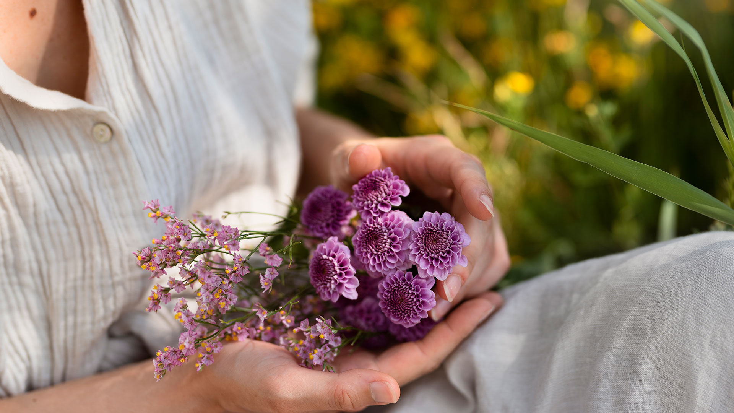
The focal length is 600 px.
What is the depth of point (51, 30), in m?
0.422
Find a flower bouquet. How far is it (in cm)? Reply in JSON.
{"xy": [312, 282], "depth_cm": 35.1}
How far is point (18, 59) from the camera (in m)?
0.402
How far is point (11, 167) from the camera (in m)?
0.388
